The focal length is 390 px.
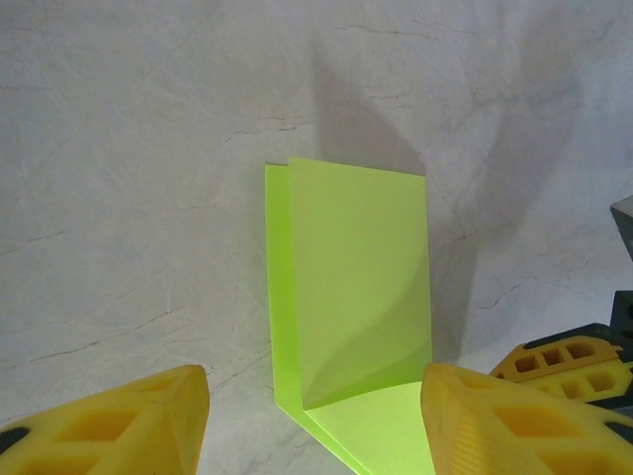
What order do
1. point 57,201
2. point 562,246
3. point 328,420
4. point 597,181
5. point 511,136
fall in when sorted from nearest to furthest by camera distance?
point 57,201, point 328,420, point 511,136, point 562,246, point 597,181

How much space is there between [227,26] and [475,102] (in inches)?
6.13

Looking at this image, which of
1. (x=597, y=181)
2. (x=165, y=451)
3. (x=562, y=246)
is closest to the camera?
(x=165, y=451)

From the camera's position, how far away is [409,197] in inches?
7.58

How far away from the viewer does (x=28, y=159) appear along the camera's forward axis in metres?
0.108

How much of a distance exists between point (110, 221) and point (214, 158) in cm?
4.1

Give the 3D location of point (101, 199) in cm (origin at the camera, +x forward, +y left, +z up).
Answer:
(11.8, 6.4, 1.2)

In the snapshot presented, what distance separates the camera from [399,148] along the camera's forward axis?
19.3 centimetres

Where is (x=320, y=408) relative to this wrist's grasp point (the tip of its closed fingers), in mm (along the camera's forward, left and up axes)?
(60, -3, -32)

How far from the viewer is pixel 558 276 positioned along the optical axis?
0.293 meters

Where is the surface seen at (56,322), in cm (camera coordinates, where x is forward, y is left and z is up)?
(11.2, 7.4, -2.4)

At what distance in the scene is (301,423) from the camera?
15.6cm

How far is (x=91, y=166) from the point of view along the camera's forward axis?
4.60 inches

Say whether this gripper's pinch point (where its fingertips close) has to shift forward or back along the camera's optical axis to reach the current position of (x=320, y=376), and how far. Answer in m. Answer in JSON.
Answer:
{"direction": "forward", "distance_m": 0.055}

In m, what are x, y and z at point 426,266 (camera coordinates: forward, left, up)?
(0.201, -0.060, -0.014)

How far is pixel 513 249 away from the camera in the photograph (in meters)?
0.255

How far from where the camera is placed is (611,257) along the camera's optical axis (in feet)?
1.160

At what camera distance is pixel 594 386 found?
0.162 metres

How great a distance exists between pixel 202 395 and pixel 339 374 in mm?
76

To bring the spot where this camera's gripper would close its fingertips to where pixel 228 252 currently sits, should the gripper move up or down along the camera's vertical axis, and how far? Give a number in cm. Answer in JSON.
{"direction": "up", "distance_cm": 3.0}

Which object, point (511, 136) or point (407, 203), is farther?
point (511, 136)

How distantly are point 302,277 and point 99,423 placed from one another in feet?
0.279

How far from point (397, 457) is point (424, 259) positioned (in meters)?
0.097

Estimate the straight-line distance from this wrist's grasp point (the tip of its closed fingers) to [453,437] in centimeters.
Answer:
3.2

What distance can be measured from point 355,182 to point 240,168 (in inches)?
2.00

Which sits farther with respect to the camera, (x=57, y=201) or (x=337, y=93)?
(x=337, y=93)

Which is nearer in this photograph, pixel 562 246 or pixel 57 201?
pixel 57 201
